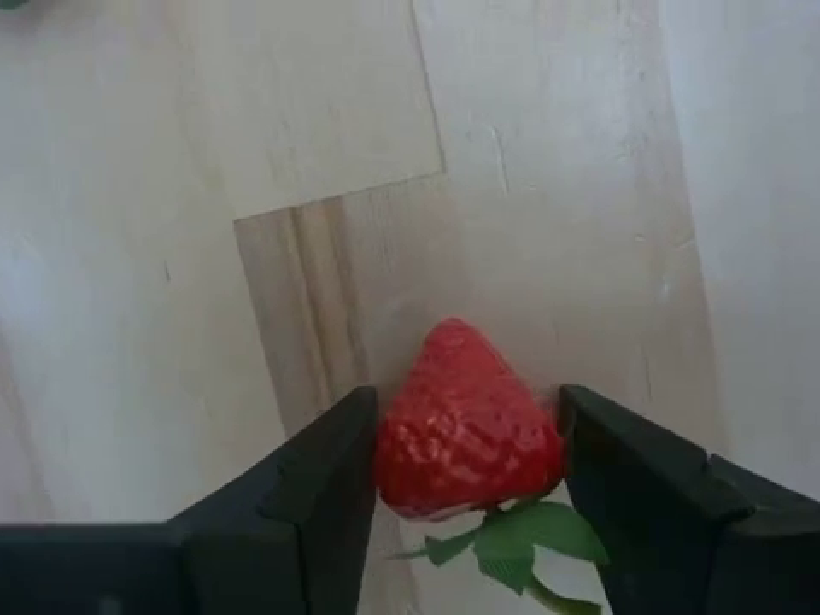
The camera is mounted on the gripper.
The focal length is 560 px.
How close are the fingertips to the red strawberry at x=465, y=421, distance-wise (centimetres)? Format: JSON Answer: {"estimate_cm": 2.0}
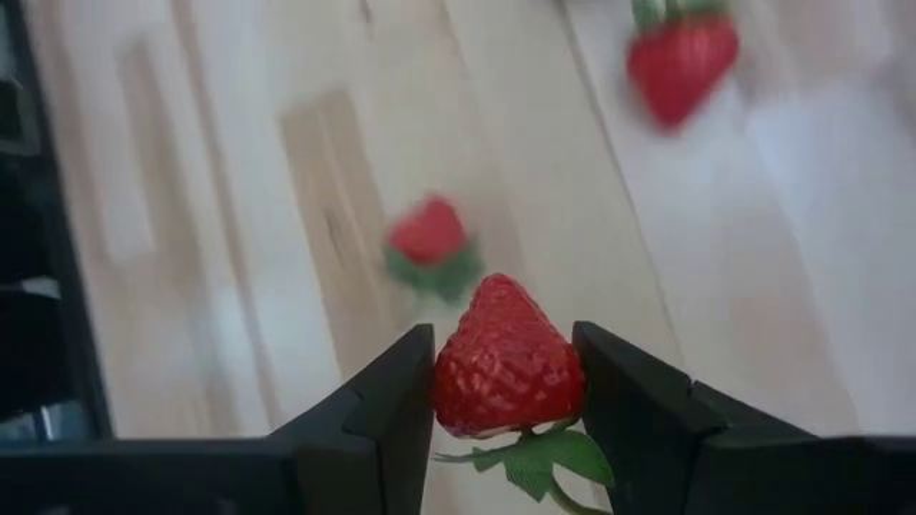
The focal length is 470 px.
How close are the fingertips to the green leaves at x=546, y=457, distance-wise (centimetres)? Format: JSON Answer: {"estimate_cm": 2.7}
